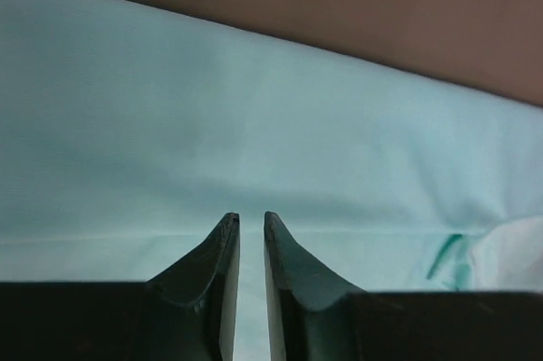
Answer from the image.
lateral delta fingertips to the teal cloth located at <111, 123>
2.3 in left
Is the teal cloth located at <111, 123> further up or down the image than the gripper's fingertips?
up
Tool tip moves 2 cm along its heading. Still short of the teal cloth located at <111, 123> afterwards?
yes
